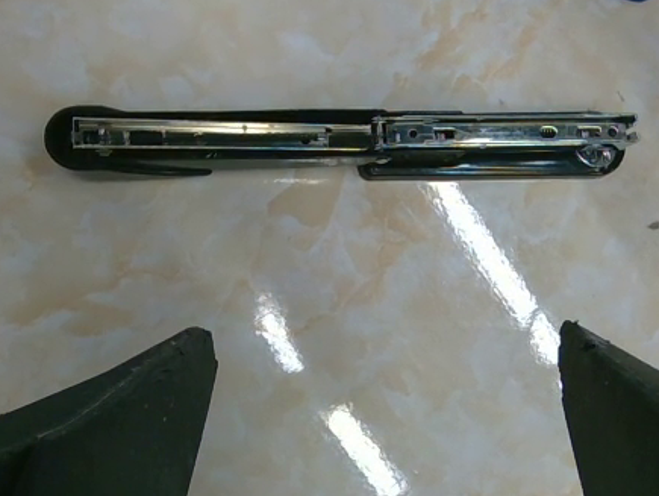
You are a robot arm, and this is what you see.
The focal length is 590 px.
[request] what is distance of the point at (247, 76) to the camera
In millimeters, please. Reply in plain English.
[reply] The distance between the lens and the point at (247, 76) is 298 millimeters.
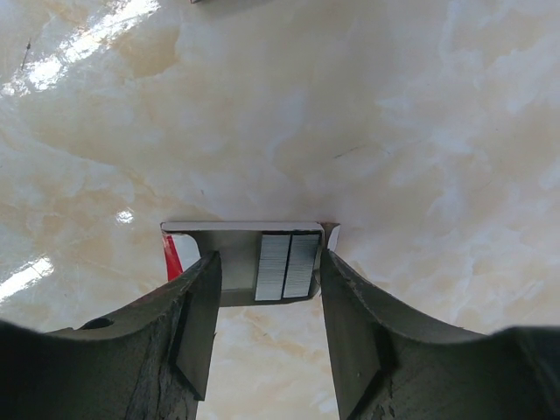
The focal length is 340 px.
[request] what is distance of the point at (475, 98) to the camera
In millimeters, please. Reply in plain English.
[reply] The distance between the lens and the point at (475, 98) is 139 millimeters.
